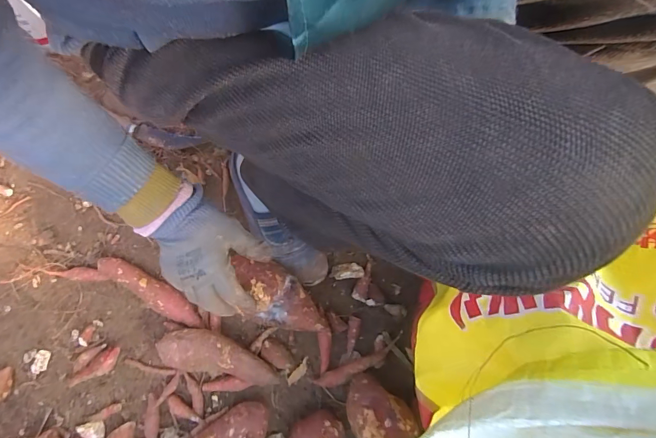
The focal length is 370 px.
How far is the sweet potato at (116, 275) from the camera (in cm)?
53.5
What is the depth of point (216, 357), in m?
0.48
